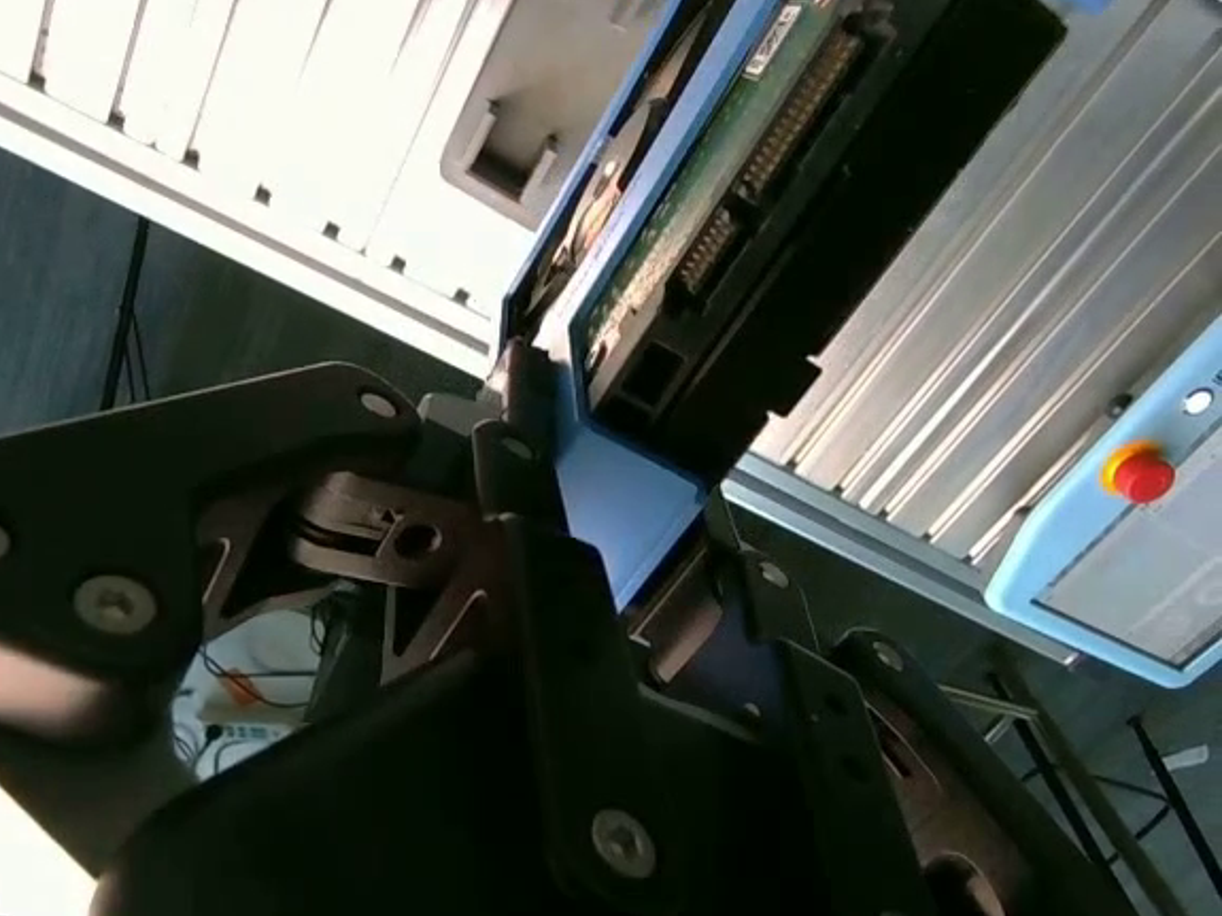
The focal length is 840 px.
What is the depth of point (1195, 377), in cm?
46.9
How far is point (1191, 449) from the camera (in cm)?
49.7
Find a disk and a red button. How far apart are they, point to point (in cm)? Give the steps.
Disk: pixel (715, 185), depth: about 12.0 cm
Red button: pixel (1138, 470), depth: about 48.6 cm
Offset in the image plane: about 32.6 cm
Depth offset = 48.6 - 12.0 = 36.6 cm
Total distance = sqrt(offset in the image plane^2 + depth offset^2) = sqrt(32.6^2 + 36.6^2) = 49.0 cm
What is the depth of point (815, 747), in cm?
8.8
